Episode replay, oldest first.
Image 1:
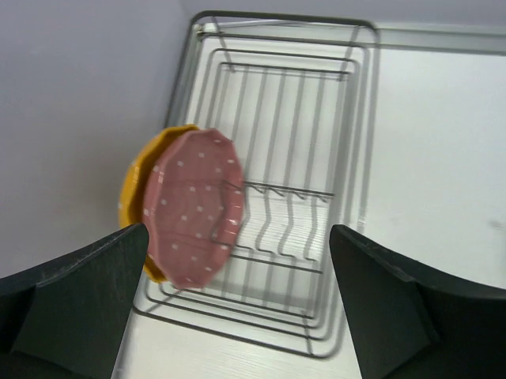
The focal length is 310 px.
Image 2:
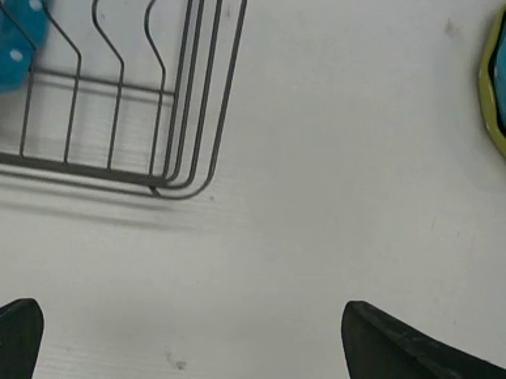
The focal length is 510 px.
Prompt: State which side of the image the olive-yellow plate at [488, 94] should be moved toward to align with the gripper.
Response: left

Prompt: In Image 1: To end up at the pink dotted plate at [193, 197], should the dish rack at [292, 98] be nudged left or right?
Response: left

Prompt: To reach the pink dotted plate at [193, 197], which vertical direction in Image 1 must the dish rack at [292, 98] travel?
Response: down

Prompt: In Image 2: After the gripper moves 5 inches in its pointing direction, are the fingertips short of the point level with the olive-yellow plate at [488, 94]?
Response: yes

